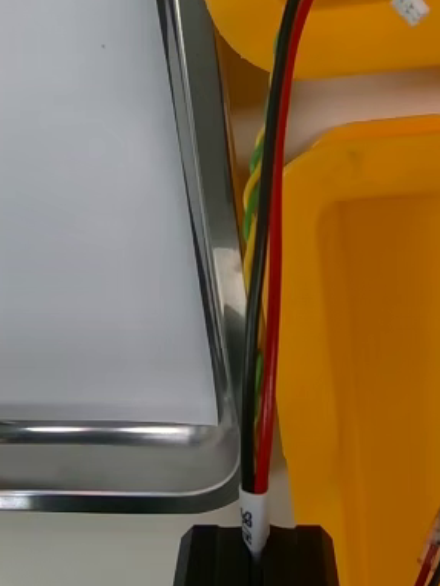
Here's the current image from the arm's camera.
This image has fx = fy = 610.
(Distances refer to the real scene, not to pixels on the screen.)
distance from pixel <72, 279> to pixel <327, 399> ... 12.5 cm
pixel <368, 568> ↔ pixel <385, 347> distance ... 11.9 cm
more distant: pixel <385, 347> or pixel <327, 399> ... pixel <385, 347>
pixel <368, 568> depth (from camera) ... 28.9 cm
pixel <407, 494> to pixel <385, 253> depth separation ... 4.5 cm
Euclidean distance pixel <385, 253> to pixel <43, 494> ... 17.3 cm
